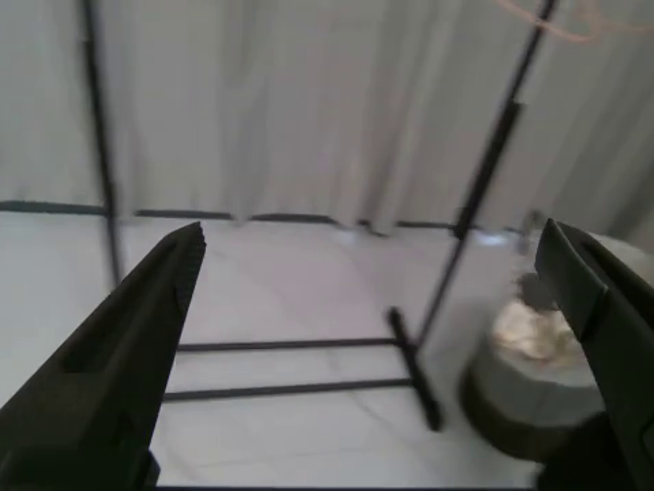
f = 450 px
the depth at the point at (348, 377)? Answer: 116.6 cm
The point at (348, 377) from the point at (439, 422), distance? Answer: 25.2 cm
Estimate how far from the lens the point at (439, 422) is. Answer: 107.4 cm
Determine the distance from the point at (67, 398) to the point at (611, 47). Answer: 189.6 cm
Range to the point at (211, 336)? Answer: 120.3 cm
What is the depth value of the point at (611, 47)? Answer: 151.4 cm
